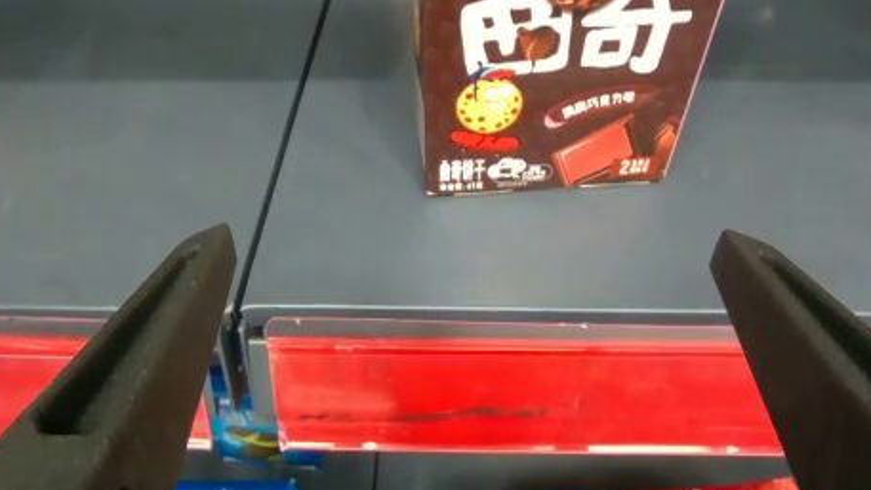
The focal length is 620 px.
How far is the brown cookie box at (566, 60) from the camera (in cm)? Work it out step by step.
Real span: about 9.3 cm
Opposite edges: (418, 60), (704, 60)
Apparent span = 704 - 418 = 286 px
Distance from the camera = focal length * real span / apparent span = 620 * 9.3 / 286 = 20.2 cm
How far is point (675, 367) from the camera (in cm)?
19.4
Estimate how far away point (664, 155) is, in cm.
22.9
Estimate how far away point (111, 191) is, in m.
0.241
